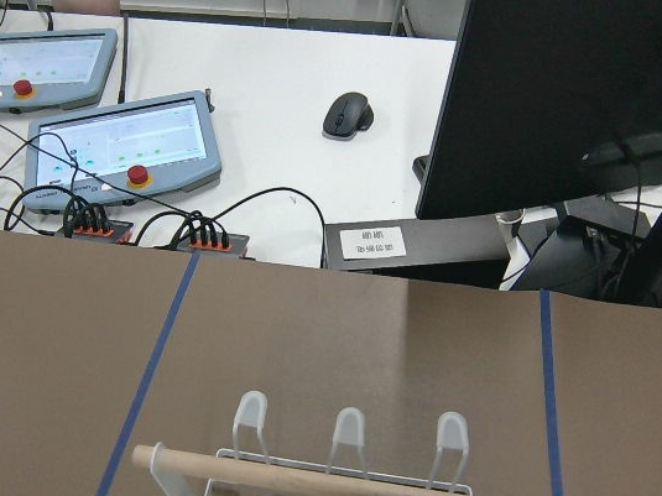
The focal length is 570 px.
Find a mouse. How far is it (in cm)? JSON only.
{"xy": [347, 113], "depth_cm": 95.8}
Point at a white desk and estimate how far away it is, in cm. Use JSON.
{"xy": [288, 115], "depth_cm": 100.6}
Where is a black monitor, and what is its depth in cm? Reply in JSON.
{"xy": [584, 92], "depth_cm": 54.0}
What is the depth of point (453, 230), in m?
0.744
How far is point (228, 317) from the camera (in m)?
0.625
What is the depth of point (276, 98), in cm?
103.6
